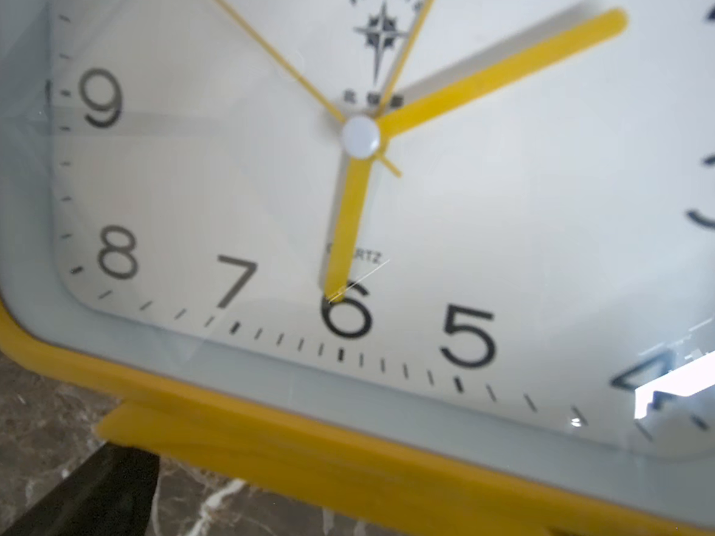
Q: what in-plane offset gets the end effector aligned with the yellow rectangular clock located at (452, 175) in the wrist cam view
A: Lining up the fingers on the yellow rectangular clock located at (452, 175) means moving them 1.5cm to the right and 6.2cm up.
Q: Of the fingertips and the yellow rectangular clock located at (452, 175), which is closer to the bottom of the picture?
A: The fingertips are nearer the bottom of the picture than the yellow rectangular clock located at (452, 175).
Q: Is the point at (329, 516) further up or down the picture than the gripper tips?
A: In the picture, the point at (329, 516) appears further down.
